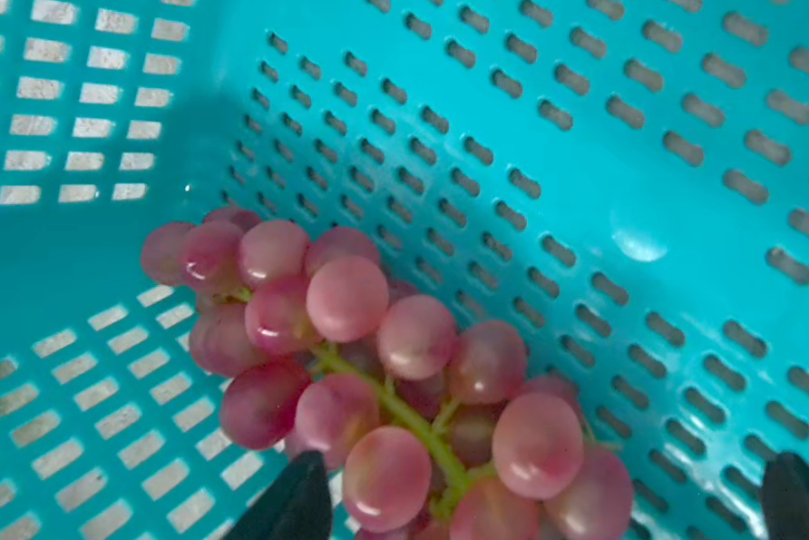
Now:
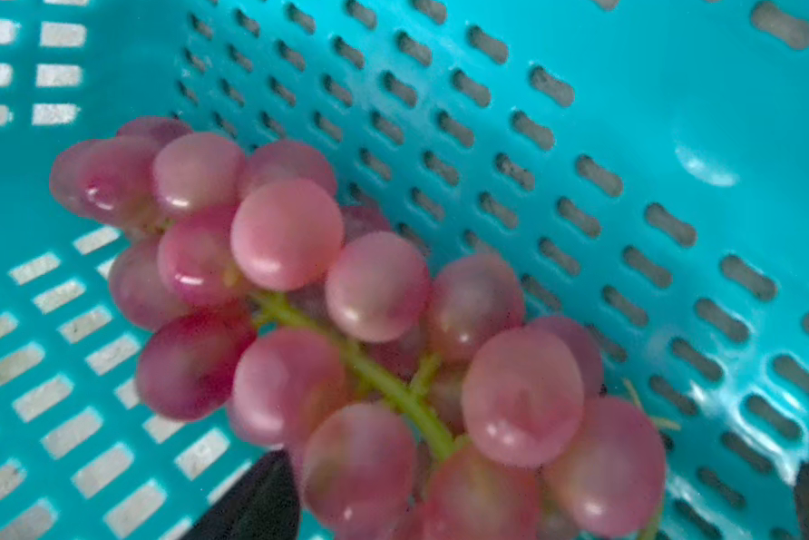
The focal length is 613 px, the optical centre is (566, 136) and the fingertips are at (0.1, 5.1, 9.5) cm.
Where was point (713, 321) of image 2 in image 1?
[641, 362]
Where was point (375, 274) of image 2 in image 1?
[416, 332]
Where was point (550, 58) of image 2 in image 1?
[524, 163]
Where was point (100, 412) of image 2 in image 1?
[162, 433]
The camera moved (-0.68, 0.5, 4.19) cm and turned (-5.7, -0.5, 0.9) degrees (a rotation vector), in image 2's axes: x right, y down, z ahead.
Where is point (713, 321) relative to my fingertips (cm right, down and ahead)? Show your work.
Match in image 1: (641, 362)
Lens distortion: small
With the camera's turn undone = (641, 362) rotated by (5.7, 0.5, -0.9) degrees = (647, 294)
Shift in x = 647 − 713 = -66 px
Pixels from centre = 647 − 566 = 81 px
Depth = (focal length × move right − pixels from centre × move ahead) ÷ shift = (613 × (-0.68) − 81 × 4.19) ÷ (-66) = (-416.84 − 339.39) ÷ (-66) = -756.23 ÷ (-66) = 11.5 cm
Right of the camera ≈ 2.8 cm
Down from the camera ≈ 3.2 cm
From the fingertips = (right, down, depth) − fingertips = (2.8, 3.2, 11.5) − (0.1, 5.1, 9.5) = (2.7, -1.9, 2.0) cm
Between the fingers? no
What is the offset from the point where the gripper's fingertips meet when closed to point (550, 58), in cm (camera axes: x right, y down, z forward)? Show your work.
Match in image 1: (524, 163)
Lens distortion: small, but non-square pixels can throw off triangulation
Depth by eye ≈ 11.8 cm
Right of the camera = (x − centre x) × depth ÷ focal length = (550 − 566) × 11.8 ÷ 613 = -0.3 cm
Down from the camera = (y − centre y) × depth ÷ focal length = (58 − 136) × 11.8 ÷ 613 = -1.5 cm
From the fingertips = (right, down, depth) − fingertips = (-0.3, -1.5, 11.8) − (0.1, 5.1, 9.5) = (-0.4, -6.6, 2.3) cm
Between the fingers? no
